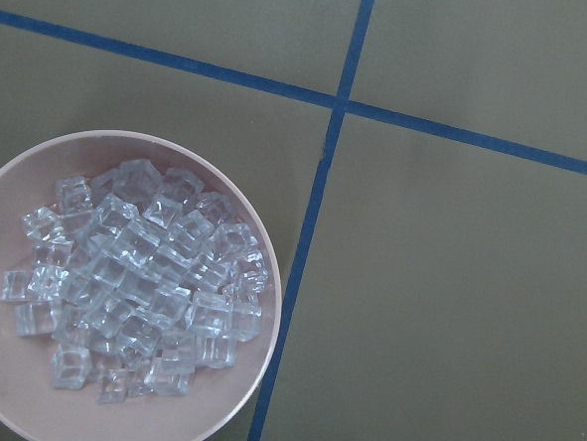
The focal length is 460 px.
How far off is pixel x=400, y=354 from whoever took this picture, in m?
0.376m.
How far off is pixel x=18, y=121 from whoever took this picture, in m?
0.362m.
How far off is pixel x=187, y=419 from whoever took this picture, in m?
0.308m.
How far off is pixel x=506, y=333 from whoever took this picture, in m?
0.376m.
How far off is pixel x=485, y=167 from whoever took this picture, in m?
0.366m.
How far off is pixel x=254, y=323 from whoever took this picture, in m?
0.318m.
